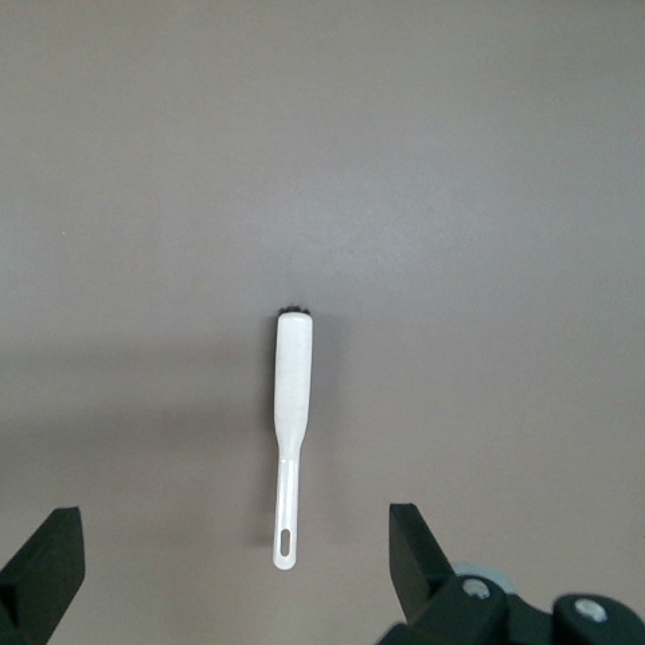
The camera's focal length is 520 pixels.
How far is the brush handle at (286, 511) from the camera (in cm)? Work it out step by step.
True size ≈ 11.5 cm
Opposite edges: (283, 569), (289, 460)
Size in the image = sqrt((289 - 283)^2 + (569 - 460)^2) = 109 px
Distance from the camera = focal length * true size / size in the image = 520 * 11.5 / 109 = 54.9 cm
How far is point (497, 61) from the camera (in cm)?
58.0
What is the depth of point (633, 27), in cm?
57.6
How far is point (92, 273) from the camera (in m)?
0.605
